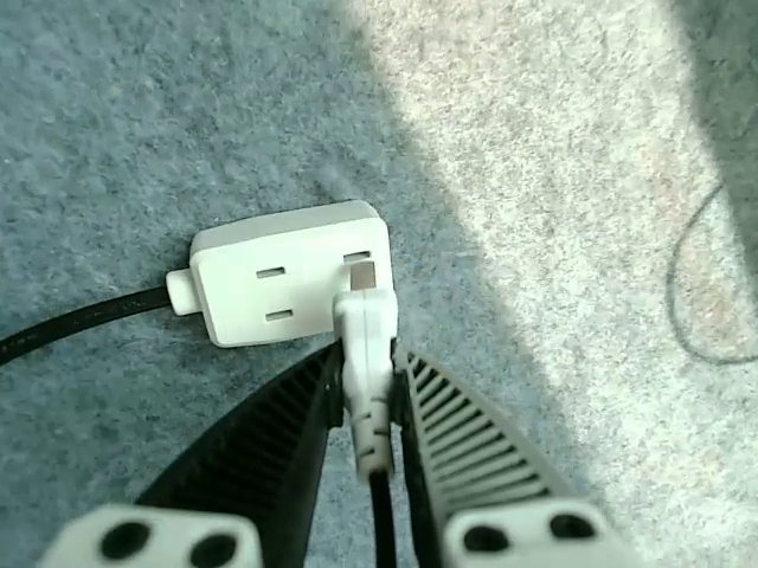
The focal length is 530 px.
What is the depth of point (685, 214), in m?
0.182
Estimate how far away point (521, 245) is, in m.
0.171
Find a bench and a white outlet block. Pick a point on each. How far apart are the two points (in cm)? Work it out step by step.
Bench: pixel (143, 105), depth ≈ 12.9 cm
White outlet block: pixel (286, 277), depth ≈ 13.5 cm
Offset across the image ≈ 5.3 cm
Depth offset = 13.5 − 12.9 = 0.6 cm
Distance = √(offset across the image² + depth offset²) = √(5.3² + 0.6²) = 5.3 cm
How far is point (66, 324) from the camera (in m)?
0.144
